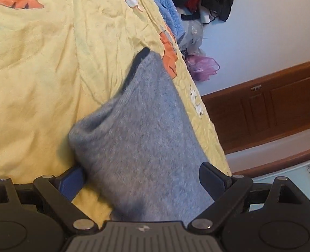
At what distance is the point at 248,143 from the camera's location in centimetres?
255.5

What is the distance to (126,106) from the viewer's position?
199mm

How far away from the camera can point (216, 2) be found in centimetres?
154.7

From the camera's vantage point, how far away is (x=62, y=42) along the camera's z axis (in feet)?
0.495

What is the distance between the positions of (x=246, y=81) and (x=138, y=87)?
2.313 m

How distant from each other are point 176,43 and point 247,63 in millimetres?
1885

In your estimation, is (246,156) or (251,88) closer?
(251,88)

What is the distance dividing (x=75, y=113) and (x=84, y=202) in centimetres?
7.1

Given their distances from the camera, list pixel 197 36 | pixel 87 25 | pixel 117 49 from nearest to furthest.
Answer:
1. pixel 87 25
2. pixel 117 49
3. pixel 197 36

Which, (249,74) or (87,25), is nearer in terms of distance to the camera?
(87,25)

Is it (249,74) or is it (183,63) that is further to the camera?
(249,74)

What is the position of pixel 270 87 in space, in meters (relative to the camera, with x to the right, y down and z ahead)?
(1.398, -0.447, 2.102)

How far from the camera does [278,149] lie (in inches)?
89.94

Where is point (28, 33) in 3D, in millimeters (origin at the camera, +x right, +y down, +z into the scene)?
(-93, -68, 116)

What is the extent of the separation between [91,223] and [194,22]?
186.1 centimetres

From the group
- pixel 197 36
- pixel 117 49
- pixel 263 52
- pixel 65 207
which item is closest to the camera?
pixel 65 207

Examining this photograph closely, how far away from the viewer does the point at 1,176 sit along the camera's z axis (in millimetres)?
86

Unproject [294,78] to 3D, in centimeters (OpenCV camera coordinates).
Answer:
(170.2, -54.9, 196.3)

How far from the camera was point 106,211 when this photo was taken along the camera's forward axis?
6.02 inches

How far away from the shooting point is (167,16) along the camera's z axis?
621mm

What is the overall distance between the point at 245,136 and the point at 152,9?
95.85 inches

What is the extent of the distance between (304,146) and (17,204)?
2.816 metres

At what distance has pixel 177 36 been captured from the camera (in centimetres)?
71.8
